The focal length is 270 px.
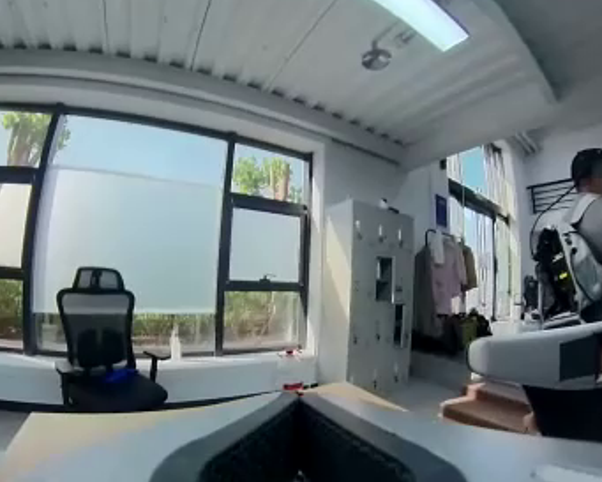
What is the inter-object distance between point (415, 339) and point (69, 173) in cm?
393.6

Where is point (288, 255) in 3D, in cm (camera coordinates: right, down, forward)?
(-12.8, 14.5, 275.3)

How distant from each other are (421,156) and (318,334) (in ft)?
7.804

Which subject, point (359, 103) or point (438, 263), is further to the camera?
point (438, 263)

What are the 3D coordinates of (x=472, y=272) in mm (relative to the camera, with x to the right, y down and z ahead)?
(2296, 394, 3214)

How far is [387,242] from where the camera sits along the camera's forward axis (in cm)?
242.4

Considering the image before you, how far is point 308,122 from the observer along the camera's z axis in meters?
2.551

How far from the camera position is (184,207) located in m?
2.300

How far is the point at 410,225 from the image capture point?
2.630m

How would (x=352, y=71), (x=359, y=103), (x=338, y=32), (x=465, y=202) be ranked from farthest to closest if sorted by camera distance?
(x=465, y=202) → (x=359, y=103) → (x=352, y=71) → (x=338, y=32)

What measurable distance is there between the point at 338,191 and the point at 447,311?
2.025 m

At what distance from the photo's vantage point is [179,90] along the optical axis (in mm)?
2002

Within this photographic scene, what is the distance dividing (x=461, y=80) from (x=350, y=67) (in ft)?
3.201

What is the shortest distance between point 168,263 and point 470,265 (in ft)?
11.833

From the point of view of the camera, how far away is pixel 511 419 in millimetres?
1434

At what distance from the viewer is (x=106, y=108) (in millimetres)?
1957

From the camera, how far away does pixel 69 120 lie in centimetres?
184.4

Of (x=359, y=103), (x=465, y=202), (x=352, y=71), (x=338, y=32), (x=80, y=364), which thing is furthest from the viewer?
(x=465, y=202)

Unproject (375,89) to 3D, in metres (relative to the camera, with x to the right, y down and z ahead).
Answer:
(0.681, -1.403, 2.262)

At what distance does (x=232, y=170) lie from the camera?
8.290 feet

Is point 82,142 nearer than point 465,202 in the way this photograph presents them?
Yes

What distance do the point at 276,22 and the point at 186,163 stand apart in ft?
4.669
